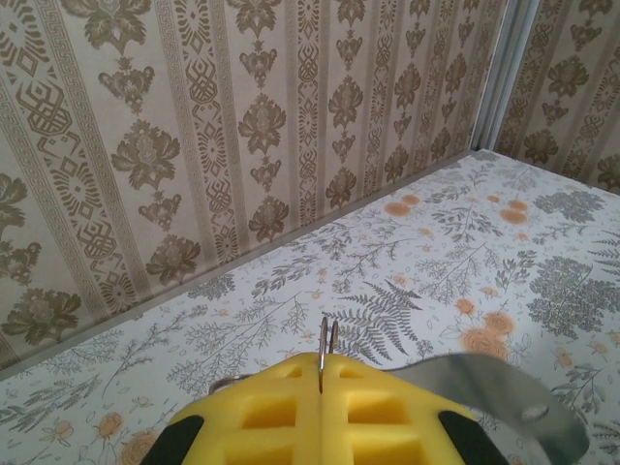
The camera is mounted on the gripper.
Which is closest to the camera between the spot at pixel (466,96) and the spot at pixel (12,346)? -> the spot at pixel (12,346)
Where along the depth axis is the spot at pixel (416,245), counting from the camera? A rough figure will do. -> 53 cm
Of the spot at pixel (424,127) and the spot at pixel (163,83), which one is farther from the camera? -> the spot at pixel (424,127)
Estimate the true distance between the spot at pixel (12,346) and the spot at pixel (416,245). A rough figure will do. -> 48 cm
